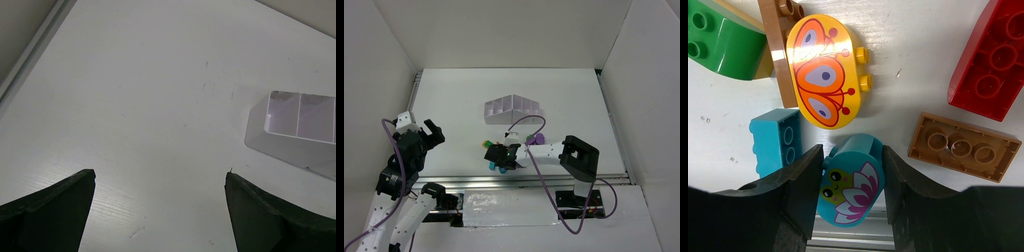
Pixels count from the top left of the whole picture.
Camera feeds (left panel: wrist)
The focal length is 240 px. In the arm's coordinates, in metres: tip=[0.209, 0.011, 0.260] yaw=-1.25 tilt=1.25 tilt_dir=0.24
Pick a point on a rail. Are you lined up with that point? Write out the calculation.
Rail: at (15, 80)
Going straight down, the gripper lands at: (124, 214)
Gap right in the image ≈ -0.204 m
Gap up in the image ≈ 0.217 m
Image right, in the arm's axes = (cos(yaw), sin(yaw)) = (cos(-1.25), sin(-1.25)) = (0.315, -0.949)
Image up, in the arm's axes = (-sin(yaw), cos(yaw)) = (0.949, 0.315)
Move = gap right × image right + gap up × image up = -0.204 × (0.315, -0.949) + 0.217 × (0.949, 0.315) = (0.142, 0.262) m
Goal = tip + move = (0.209, 0.011) + (0.142, 0.262) = (0.351, 0.273) m
Distance to move = √(0.142² + 0.262²) = 0.298 m
Lined up (within 0.02 m)? 0.298 ≥ 0.02, so no
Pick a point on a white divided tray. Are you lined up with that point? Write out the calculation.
White divided tray: at (315, 132)
Going straight down, the gripper lands at: (124, 214)
Gap right in the image ≈ 0.319 m
Gap up in the image ≈ 0.146 m
Image right, in the arm's axes = (cos(yaw), sin(yaw)) = (cos(-1.25), sin(-1.25)) = (0.315, -0.949)
Image up, in the arm's axes = (-sin(yaw), cos(yaw)) = (0.949, 0.315)
Move = gap right × image right + gap up × image up = 0.319 × (0.315, -0.949) + 0.146 × (0.949, 0.315) = (0.239, -0.257) m
Goal = tip + move = (0.209, 0.011) + (0.239, -0.257) = (0.448, -0.246) m
Distance to move = √(0.239² + (-0.257)²) = 0.351 m
Lined up (within 0.02 m)? 0.351 ≥ 0.02, so no
